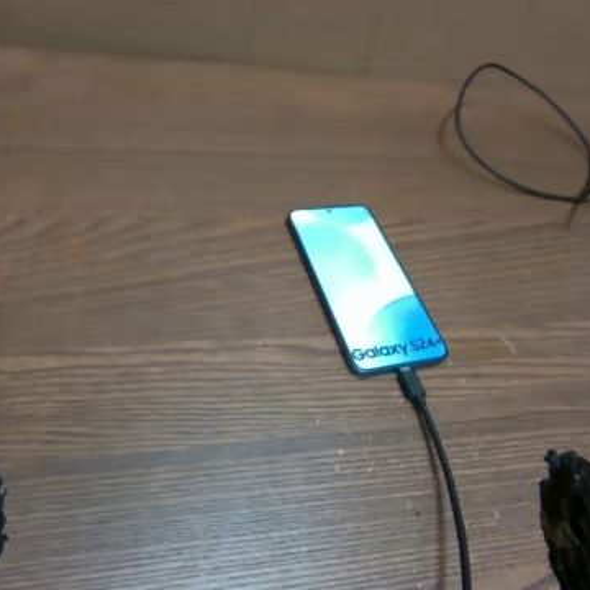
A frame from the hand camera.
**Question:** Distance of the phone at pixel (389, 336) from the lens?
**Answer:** about 0.374 m

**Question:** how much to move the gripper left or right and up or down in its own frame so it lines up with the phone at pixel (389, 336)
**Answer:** right: 0.093 m; down: 0.118 m

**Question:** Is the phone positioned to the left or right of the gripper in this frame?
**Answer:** right

